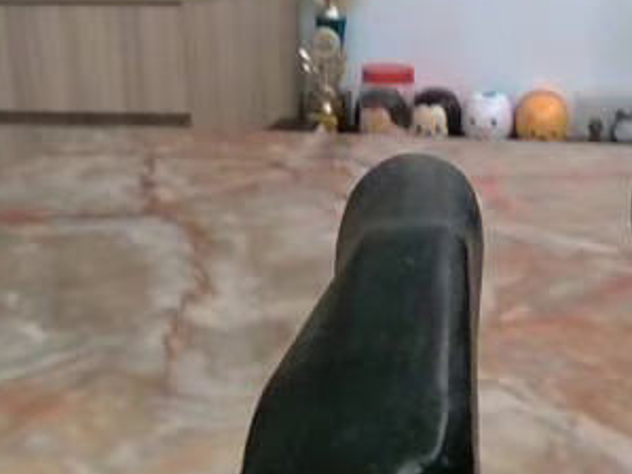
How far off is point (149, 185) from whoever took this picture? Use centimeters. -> Seen from the camera, point (149, 185) lies at a depth of 79.0 centimeters.
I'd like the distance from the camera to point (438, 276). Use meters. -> The distance from the camera to point (438, 276) is 0.072 meters.
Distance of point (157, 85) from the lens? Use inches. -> The depth of point (157, 85) is 50.3 inches.
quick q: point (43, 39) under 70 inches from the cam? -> yes
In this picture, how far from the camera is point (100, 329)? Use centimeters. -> Looking through the camera, point (100, 329) is about 49.5 centimeters away.
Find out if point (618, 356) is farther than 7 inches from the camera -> yes
